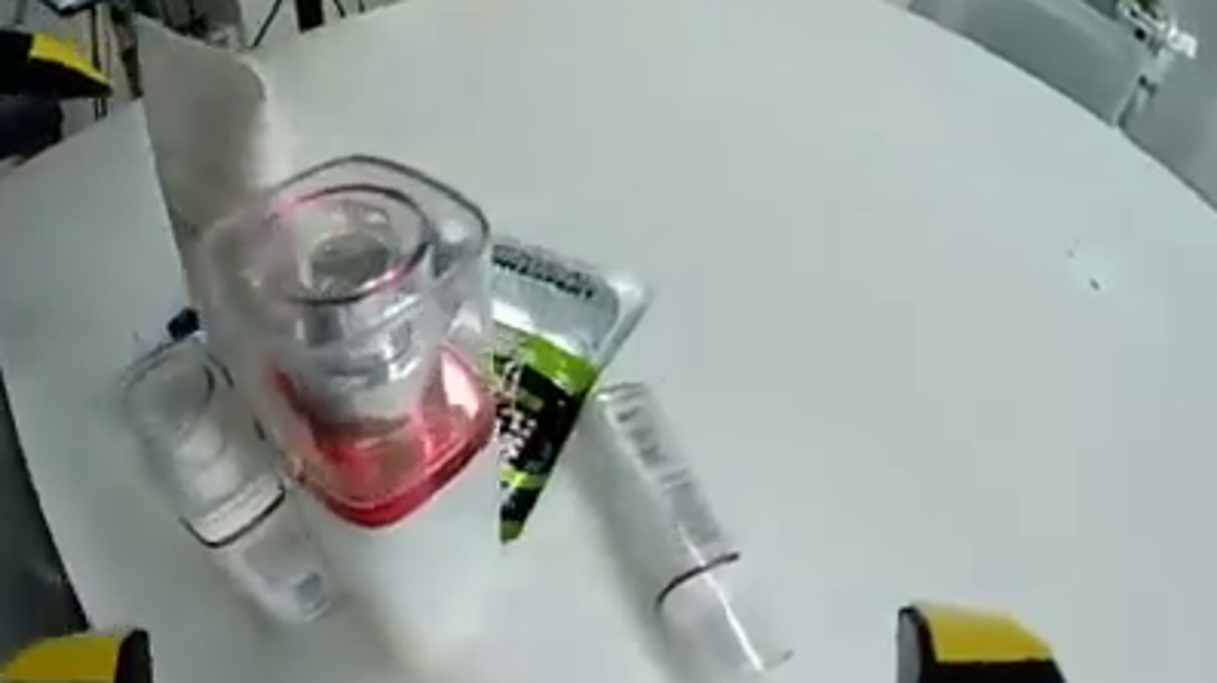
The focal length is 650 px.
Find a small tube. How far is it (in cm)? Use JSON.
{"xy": [718, 632], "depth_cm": 18.5}
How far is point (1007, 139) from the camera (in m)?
0.498
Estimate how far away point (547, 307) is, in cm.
30.5
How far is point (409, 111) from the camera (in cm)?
44.2
